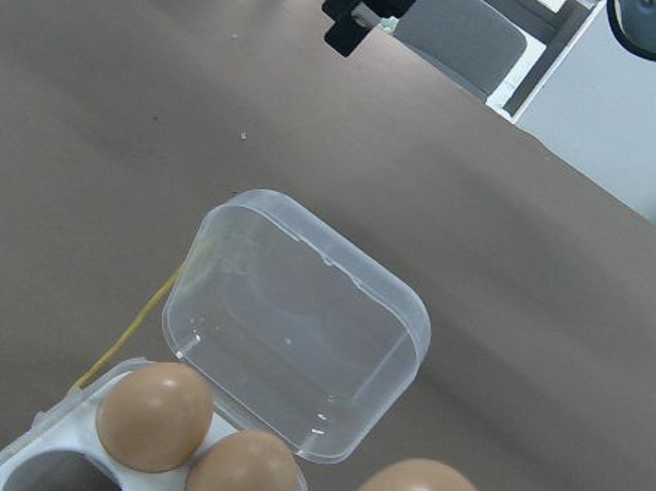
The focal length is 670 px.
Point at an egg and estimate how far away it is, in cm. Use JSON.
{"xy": [156, 410], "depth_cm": 24.8}
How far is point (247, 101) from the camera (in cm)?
67.0
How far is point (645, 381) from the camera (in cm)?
63.4
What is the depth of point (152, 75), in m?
0.605
